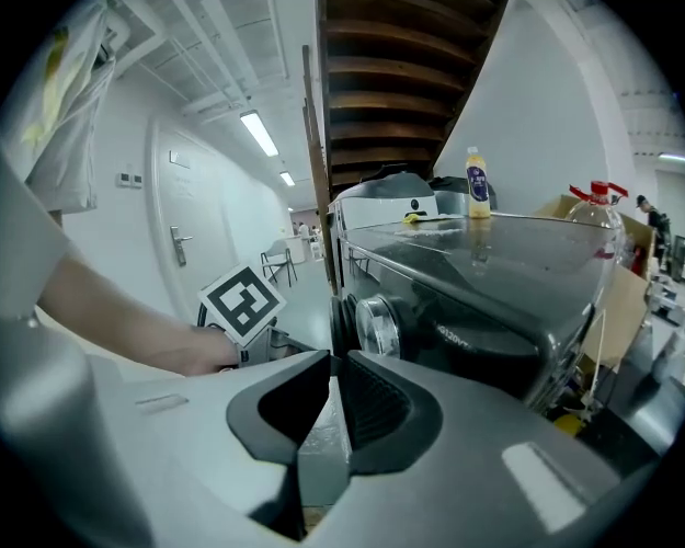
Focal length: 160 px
Tell me the distance from the camera to the spot at pixel x=247, y=232. Answer in metres. Format: JSON -> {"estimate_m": 2.315}
Find a dial and give the pixel. Format: JSON -> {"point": [377, 327]}
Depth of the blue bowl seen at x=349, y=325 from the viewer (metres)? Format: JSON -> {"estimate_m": null}
